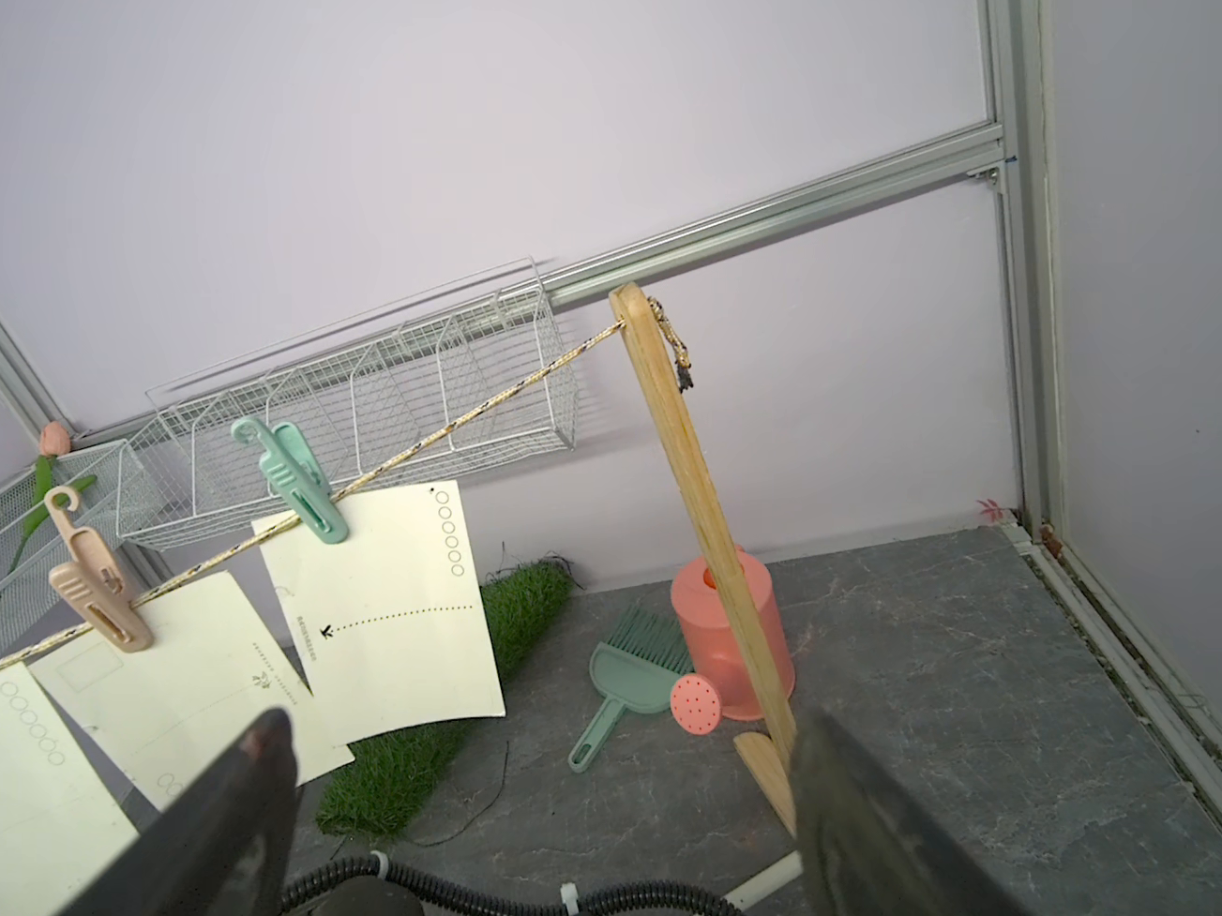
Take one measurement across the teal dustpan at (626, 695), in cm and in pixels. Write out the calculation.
Physical size ~ 8.3 cm
Edges: (590, 672), (653, 713)
Size in pixels = sqrt((653 - 590)**2 + (713 - 672)**2) = 75 px
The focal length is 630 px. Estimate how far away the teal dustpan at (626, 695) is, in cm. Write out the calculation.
Distance = focal length * physical size / size in pixels = 630 * 8.3 / 75 = 69.7 cm
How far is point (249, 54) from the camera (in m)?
0.642
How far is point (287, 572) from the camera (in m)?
0.312
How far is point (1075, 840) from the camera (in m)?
0.448
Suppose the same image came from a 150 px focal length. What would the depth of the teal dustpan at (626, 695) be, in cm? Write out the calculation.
Distance = focal length * physical size / size in pixels = 150 * 8.3 / 75 = 16.6 cm
